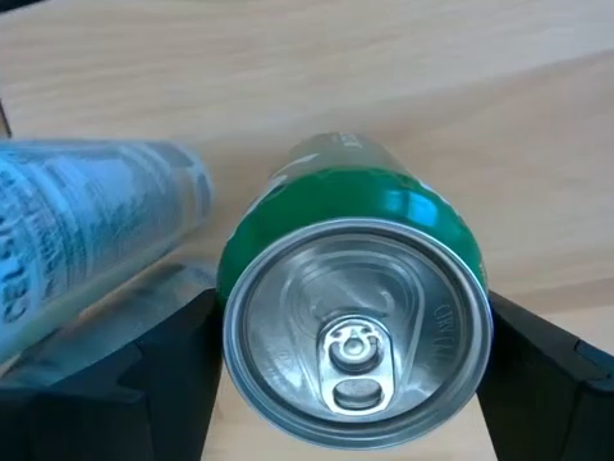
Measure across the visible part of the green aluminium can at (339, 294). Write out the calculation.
True size ≈ 6.0 cm
Edges: (243, 218), (470, 398)
Size in the image = √((470 - 243)² + (398 - 218)²) = 290 px
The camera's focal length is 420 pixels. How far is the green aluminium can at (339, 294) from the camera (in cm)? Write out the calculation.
Distance = focal length × true size / size in the image = 420 × 6.0 / 290 = 8.7 cm
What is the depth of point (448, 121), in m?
0.21
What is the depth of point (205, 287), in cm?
22.0
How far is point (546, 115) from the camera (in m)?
0.20
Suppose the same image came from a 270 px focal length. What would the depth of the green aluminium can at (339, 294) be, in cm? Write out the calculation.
Distance = focal length × true size / size in the image = 270 × 6.0 / 290 = 5.6 cm
